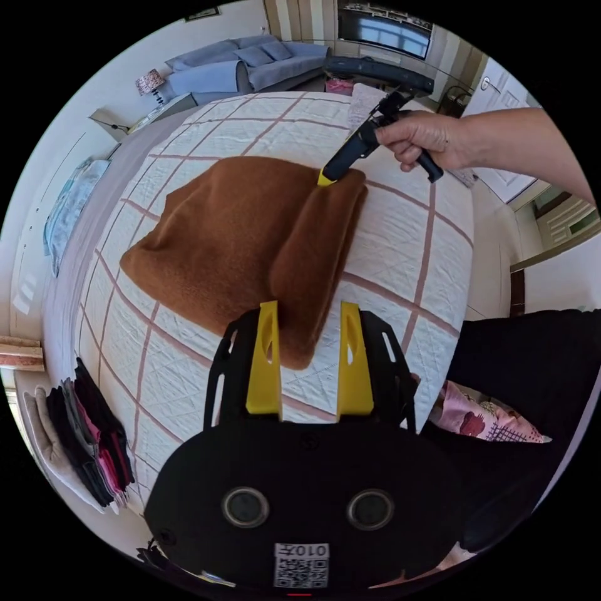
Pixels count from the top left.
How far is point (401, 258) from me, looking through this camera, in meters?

Estimated at 0.253 meters.

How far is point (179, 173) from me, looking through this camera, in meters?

Estimated at 0.329 meters.

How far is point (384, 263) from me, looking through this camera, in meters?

Estimated at 0.253 meters.

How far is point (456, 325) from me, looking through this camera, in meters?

Estimated at 0.237 meters.

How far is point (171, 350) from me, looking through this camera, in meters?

Estimated at 0.266 meters.

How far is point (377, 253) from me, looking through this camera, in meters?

Estimated at 0.256 meters.

